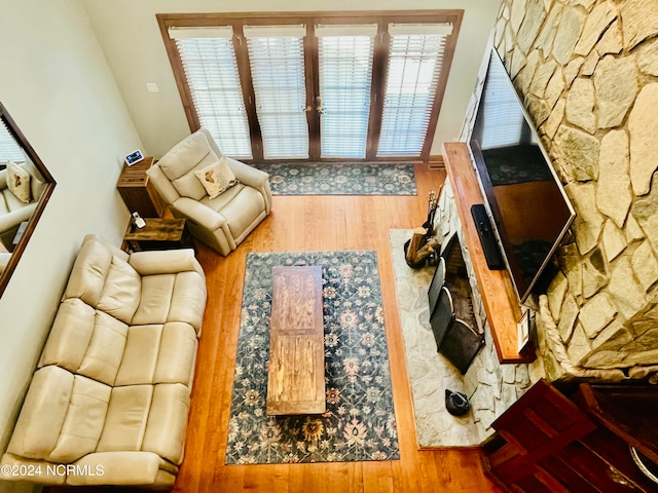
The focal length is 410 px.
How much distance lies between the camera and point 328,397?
335 cm

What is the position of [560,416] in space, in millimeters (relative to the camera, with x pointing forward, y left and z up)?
(2100, -1186, -870)

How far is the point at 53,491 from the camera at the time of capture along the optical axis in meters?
2.93

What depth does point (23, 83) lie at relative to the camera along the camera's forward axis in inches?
113

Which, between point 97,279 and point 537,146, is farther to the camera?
point 97,279

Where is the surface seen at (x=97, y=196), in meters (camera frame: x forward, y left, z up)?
(3.71, 2.10, 0.45)

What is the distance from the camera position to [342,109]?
4453 mm

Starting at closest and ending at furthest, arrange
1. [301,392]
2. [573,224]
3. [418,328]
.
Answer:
[573,224] → [301,392] → [418,328]

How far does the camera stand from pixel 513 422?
244 centimetres

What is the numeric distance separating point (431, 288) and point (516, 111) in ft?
5.75

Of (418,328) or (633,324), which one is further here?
(418,328)

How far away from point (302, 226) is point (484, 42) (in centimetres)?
253

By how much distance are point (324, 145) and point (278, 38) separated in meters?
1.34

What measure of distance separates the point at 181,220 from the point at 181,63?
5.09ft

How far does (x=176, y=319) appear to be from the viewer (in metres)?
3.34

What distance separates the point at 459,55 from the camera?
3990 millimetres

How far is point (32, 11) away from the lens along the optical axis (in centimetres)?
299

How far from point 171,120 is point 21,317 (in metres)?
2.63

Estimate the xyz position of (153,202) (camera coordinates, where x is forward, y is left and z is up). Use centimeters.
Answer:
(422, 180, 45)

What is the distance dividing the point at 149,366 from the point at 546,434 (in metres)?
2.69

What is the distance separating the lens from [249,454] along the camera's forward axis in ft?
10.1

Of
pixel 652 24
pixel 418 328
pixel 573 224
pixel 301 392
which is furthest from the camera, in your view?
pixel 418 328
